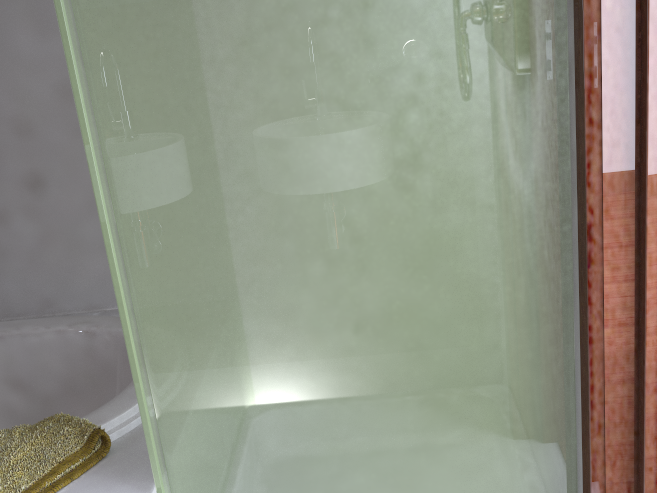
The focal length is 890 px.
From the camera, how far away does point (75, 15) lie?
1352 mm

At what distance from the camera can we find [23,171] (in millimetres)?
2449

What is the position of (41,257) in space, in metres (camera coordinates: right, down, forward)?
(-0.82, 0.03, 2.52)

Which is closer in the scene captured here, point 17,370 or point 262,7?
point 262,7

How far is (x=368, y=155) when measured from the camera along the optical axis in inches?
55.0

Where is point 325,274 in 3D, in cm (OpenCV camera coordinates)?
(0, 5, 146)

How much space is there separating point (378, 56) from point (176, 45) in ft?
1.00

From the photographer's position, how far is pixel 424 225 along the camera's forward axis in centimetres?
143

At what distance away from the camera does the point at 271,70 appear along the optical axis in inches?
53.8

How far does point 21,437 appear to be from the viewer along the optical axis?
170 centimetres

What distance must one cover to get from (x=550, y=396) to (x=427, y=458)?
0.79ft

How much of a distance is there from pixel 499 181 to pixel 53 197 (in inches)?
58.4

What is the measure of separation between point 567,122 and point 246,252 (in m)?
0.54

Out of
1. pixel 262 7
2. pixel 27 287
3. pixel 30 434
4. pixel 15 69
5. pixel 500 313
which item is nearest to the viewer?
pixel 262 7

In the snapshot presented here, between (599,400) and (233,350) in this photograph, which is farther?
(233,350)

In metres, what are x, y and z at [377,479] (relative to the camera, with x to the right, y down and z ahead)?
(0.09, 0.42, 1.57)

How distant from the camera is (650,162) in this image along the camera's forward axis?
4.11ft

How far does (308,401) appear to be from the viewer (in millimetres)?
1528

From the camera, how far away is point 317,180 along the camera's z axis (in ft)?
4.63

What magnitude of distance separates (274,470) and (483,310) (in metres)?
0.47

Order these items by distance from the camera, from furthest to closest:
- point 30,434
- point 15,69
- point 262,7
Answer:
point 15,69 > point 30,434 > point 262,7

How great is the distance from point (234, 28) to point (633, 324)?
75 centimetres

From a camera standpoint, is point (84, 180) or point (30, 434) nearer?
point (30, 434)
